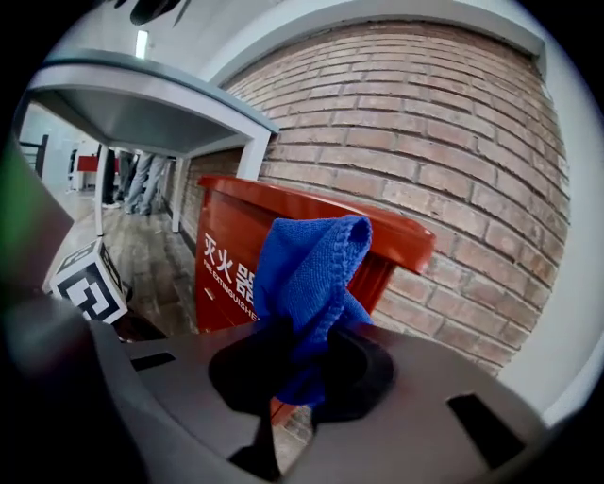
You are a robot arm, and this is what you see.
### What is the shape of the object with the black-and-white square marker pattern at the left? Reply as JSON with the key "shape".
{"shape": "cube"}

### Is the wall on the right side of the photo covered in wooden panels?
No, it is a brick wall.

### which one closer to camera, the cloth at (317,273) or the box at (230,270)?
The cloth, I think.

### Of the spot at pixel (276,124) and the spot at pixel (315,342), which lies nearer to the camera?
The spot at pixel (315,342), by the look of it.

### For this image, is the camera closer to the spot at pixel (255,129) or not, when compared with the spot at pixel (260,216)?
No.

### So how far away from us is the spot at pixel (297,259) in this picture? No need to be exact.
Roughly 10 cm.

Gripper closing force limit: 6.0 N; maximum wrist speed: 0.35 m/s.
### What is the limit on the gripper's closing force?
6.0 N

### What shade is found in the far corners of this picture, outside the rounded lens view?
The corners are dark, nearly black.

